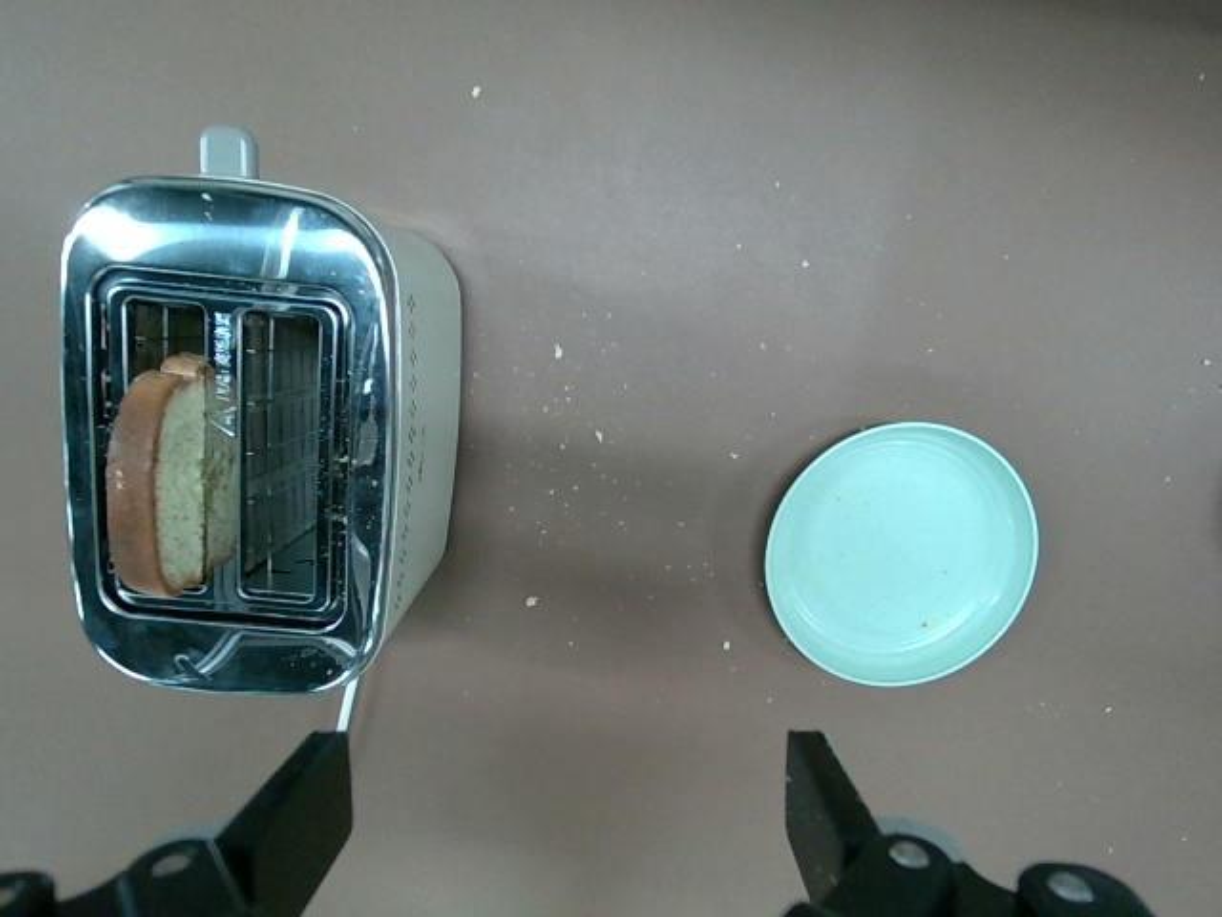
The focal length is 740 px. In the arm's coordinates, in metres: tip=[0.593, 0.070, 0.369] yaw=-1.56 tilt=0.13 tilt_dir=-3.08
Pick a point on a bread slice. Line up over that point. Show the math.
Bread slice: at (172, 457)
Where the gripper would land: (599, 439)
Gap right in the picture ≈ -0.176 m
Gap up in the picture ≈ 0.036 m (as if seen from straight overhead; perspective puts the point's pixel below the landing spot)
Picture right, in the arm's axes = (cos(yaw), sin(yaw)) = (cos(-1.56), sin(-1.56)) = (0.011, -1.000)
Picture up, in the arm's axes = (-sin(yaw), cos(yaw)) = (1.000, 0.011)
Move = gap right · picture right + gap up · picture up = -0.176 · (0.011, -1.000) + 0.036 · (1.000, 0.011) = (0.034, 0.176) m
Goal = tip + move = (0.593, 0.070) + (0.034, 0.176) = (0.627, 0.246) m
Length of the move = √(0.034² + 0.176²) = 0.179 m
Lined up before moving (within 0.02 m)? 0.179 ≥ 0.02, so no
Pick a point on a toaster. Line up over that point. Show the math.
Toaster: at (319, 314)
Where the gripper would land: (599, 439)
Gap right in the picture ≈ -0.121 m
Gap up in the picture ≈ 0.093 m
Picture right, in the arm's axes = (cos(yaw), sin(yaw)) = (cos(-1.56), sin(-1.56)) = (0.011, -1.000)
Picture up, in the arm's axes = (-sin(yaw), cos(yaw)) = (1.000, 0.011)
Move = gap right · picture right + gap up · picture up = -0.121 · (0.011, -1.000) + 0.093 · (1.000, 0.011) = (0.092, 0.122) m
Goal = tip + move = (0.593, 0.070) + (0.092, 0.122) = (0.685, 0.192) m
Length of the move = √(0.092² + 0.122²) = 0.153 m
Lined up before moving (within 0.02 m)? 0.153 ≥ 0.02, so no
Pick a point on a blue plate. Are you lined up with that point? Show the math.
Blue plate: at (905, 533)
Where the gripper would land: (599, 439)
Gap right in the picture ≈ 0.224 m
Gap up in the picture ≈ -0.074 m
Picture right, in the arm's axes = (cos(yaw), sin(yaw)) = (cos(-1.56), sin(-1.56)) = (0.011, -1.000)
Picture up, in the arm's axes = (-sin(yaw), cos(yaw)) = (1.000, 0.011)
Move = gap right · picture right + gap up · picture up = 0.224 · (0.011, -1.000) + (-0.074) · (1.000, 0.011) = (-0.072, -0.225) m
Goal = tip + move = (0.593, 0.070) + (-0.072, -0.225) = (0.521, -0.155) m
Length of the move = √((-0.072)² + (-0.225)²) = 0.236 m
Lined up (within 0.02 m)? 0.236 ≥ 0.02, so no
